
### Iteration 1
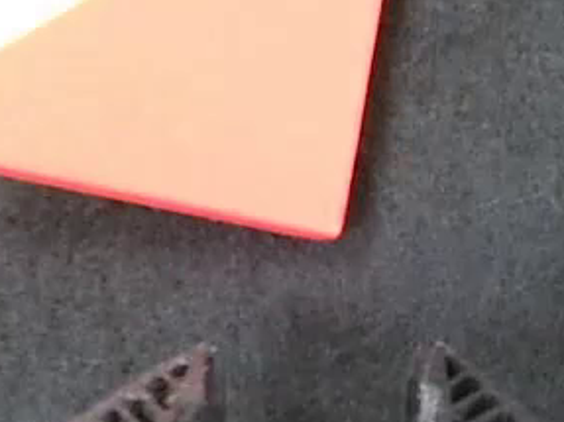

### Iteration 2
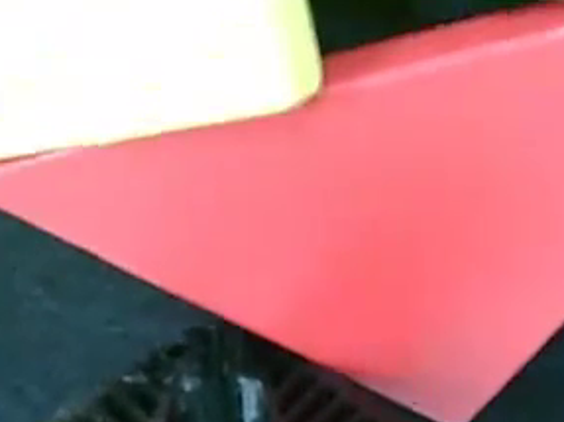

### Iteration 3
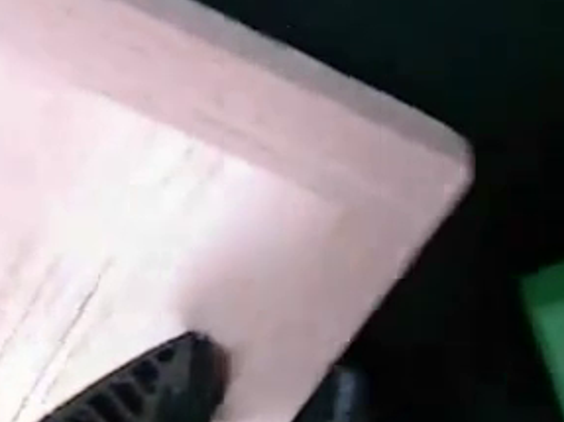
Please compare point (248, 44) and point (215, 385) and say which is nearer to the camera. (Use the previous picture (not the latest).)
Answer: Looks like point (248, 44).

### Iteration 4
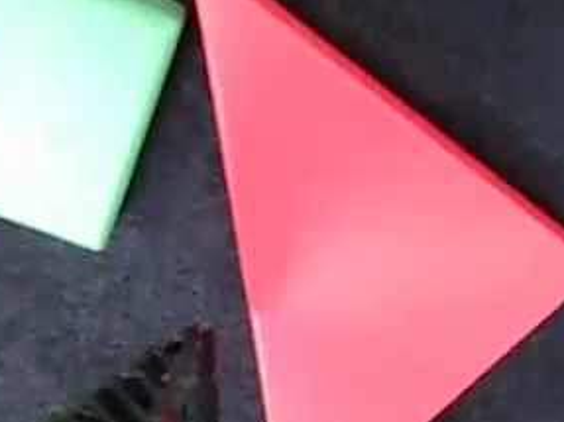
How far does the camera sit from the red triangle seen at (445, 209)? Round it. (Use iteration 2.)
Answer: 0.10 m or so.
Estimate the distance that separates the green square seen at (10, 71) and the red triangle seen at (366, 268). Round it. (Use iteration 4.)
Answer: Looks like 0.06 m.
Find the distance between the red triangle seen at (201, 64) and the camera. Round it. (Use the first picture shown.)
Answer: Somewhere near 0.13 m.
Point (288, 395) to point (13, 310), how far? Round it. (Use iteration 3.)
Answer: That's roughly 0.04 m.
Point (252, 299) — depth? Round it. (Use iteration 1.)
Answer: It's roughly 0.14 m from the lens.
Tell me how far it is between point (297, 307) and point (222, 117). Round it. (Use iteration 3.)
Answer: Straight line: 0.03 m.
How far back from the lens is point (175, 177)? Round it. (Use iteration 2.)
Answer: Close to 0.10 m.
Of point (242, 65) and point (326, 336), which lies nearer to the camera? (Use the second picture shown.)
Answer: Point (242, 65) sits closer.
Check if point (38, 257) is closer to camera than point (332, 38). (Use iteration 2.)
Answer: No.
